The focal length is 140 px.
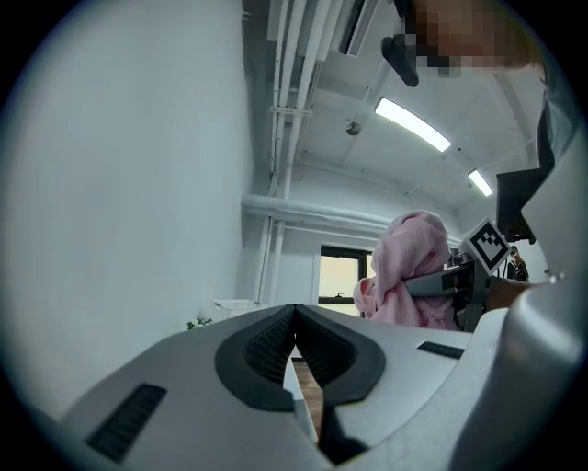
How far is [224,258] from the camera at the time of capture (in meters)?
1.288

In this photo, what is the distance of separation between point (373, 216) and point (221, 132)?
1.935 metres

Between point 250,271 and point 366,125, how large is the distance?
2.789 metres

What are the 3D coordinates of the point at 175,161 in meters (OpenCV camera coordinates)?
(-0.534, -0.339, 0.463)

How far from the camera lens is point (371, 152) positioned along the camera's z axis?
206.1cm

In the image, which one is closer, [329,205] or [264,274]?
[264,274]

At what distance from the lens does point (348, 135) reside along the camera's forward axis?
1.870 metres

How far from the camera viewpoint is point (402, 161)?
204.7 cm

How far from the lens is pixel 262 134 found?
5.833 ft

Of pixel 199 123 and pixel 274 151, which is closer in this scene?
pixel 199 123

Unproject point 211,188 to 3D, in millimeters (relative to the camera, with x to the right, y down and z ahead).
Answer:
(-572, -339, 854)

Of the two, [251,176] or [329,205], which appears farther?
[329,205]

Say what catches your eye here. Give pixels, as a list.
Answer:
- garment [410,267]

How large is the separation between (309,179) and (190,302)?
225.2cm

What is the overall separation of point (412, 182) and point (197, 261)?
12.830ft

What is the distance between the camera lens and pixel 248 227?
1.997 metres

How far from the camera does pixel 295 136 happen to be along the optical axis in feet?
4.727

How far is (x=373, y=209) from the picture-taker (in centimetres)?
229.2
